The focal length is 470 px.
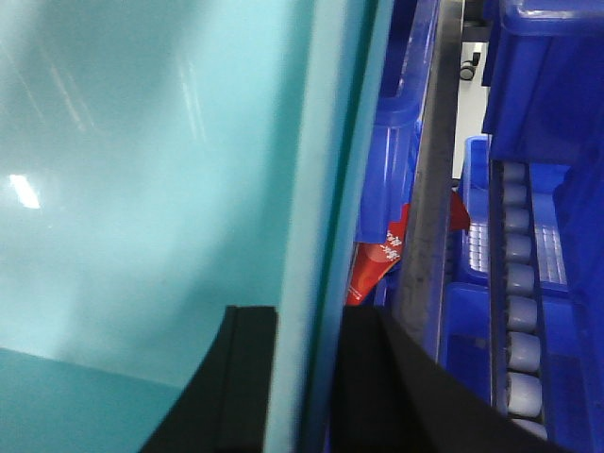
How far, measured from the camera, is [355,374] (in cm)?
8.4

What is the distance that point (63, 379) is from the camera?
0.210m

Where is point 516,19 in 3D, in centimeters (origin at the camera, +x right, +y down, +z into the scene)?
(17.0, -15.1, 36.9)

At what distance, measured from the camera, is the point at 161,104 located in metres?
0.193

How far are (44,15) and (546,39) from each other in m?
0.359

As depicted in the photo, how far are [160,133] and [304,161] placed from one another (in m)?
0.104

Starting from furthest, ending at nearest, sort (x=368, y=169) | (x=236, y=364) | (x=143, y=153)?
(x=368, y=169)
(x=143, y=153)
(x=236, y=364)

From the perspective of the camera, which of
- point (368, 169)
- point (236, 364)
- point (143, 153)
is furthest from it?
point (368, 169)

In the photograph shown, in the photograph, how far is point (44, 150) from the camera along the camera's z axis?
0.675 ft

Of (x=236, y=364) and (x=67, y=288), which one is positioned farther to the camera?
(x=67, y=288)

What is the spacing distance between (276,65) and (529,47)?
29.3 cm

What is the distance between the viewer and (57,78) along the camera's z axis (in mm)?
204

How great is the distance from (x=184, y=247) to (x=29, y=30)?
125 millimetres

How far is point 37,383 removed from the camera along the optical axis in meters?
0.207

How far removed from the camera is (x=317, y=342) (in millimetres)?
91

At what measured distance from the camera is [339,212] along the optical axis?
0.368 ft

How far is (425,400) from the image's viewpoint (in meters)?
0.077

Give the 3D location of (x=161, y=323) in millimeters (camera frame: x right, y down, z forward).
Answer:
(-62, 51, 210)

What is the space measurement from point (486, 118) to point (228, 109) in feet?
1.269

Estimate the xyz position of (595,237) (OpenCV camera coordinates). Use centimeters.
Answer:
(24.1, 2.2, 38.6)

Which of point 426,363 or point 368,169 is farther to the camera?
point 368,169

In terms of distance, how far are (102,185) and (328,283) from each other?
135 mm
